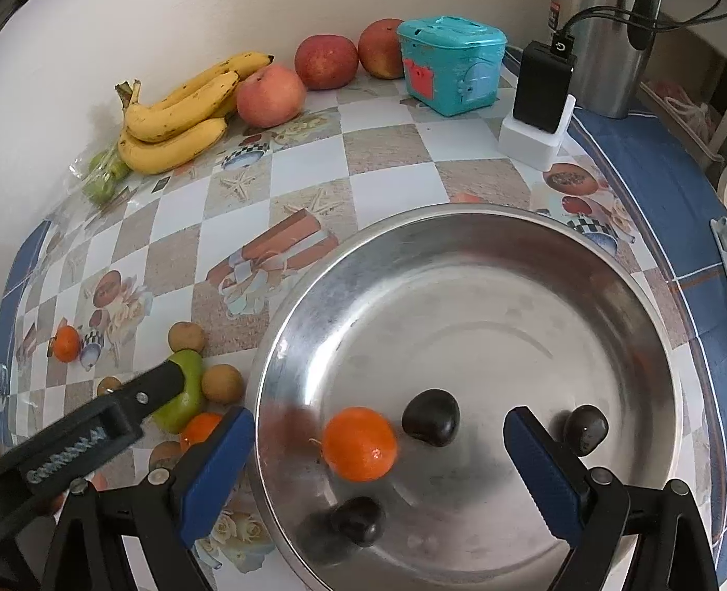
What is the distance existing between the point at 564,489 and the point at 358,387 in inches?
4.89

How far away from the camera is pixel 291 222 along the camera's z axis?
229 millimetres

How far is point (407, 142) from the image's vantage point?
248 mm

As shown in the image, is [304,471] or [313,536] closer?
[313,536]

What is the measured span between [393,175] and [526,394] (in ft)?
0.59

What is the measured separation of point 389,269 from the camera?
183 millimetres

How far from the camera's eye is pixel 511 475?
0.446 ft

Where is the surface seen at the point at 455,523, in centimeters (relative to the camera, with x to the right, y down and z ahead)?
(4.7, 11.8, 13.0)

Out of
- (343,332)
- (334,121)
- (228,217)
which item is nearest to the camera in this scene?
(343,332)

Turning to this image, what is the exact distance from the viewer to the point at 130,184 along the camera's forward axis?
12.90 inches

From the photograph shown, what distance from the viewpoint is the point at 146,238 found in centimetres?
26.1

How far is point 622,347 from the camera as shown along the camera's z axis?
140mm

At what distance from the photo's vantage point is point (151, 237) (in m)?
0.26

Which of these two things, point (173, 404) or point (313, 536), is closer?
point (313, 536)

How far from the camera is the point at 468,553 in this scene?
0.12 m

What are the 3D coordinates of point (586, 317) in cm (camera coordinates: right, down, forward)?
(13.4, 1.1, 15.8)

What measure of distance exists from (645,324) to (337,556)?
0.21 m

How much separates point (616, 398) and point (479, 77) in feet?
0.90

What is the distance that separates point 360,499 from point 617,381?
16.1 centimetres

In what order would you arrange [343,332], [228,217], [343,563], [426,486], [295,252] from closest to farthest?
1. [343,563]
2. [426,486]
3. [343,332]
4. [295,252]
5. [228,217]

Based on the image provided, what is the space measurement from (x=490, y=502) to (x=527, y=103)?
0.875 ft

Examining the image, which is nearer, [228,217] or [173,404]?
[173,404]

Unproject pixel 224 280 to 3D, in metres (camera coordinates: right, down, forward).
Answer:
(-0.103, -0.012, 0.219)
